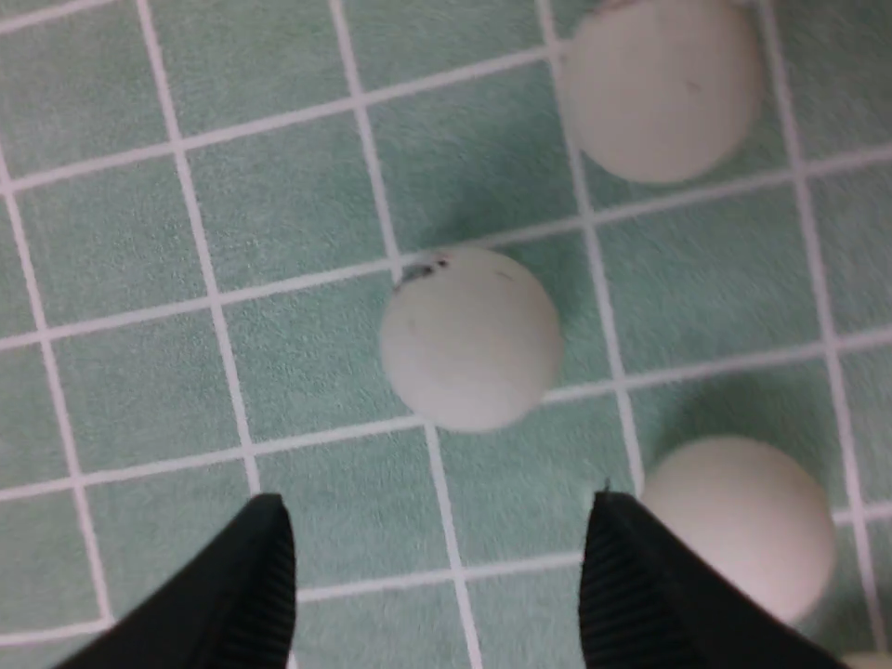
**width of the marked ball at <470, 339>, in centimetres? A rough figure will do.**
4

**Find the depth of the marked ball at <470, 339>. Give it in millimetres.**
178

